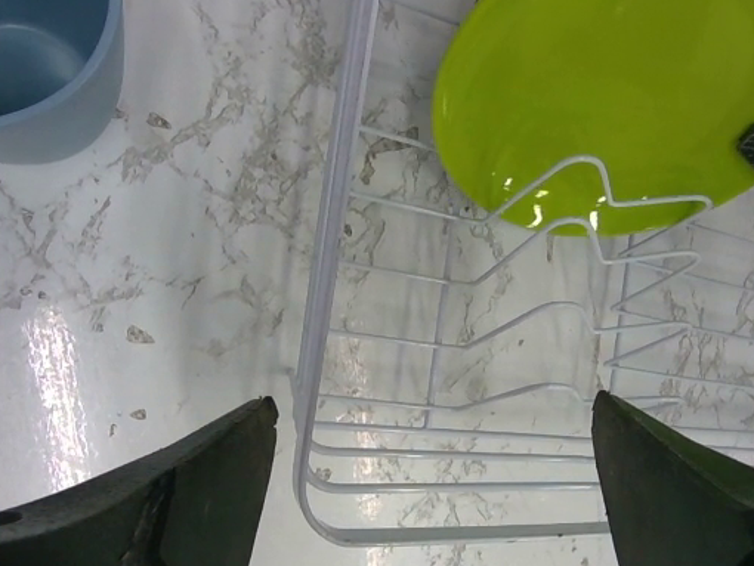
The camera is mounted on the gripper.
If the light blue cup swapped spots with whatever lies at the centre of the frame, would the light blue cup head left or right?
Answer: right
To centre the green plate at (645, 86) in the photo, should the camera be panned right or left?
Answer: right
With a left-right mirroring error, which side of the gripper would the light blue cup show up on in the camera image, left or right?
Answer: right
